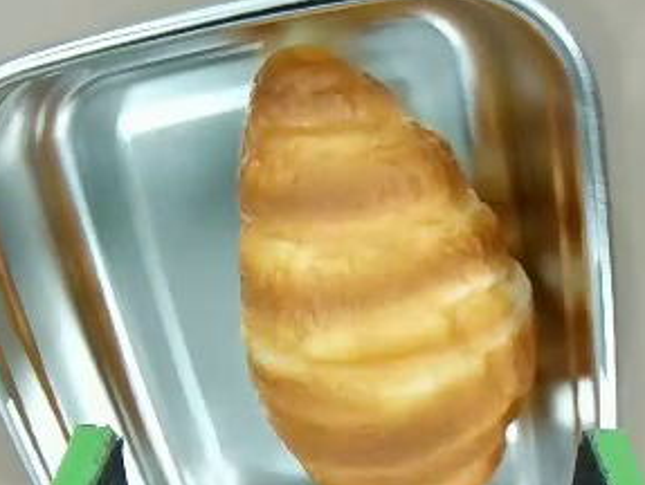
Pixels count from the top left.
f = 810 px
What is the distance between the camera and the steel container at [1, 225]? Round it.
16 cm
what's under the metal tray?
a plain greyish-beige surface
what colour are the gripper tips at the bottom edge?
The gripper tips are green.
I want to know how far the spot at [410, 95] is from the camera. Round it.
19 cm
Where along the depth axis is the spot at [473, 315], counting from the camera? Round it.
16 cm
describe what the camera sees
A golden-brown croissant sits in a shiny metal tray, with two green gripper tips showing at the bottom corners.
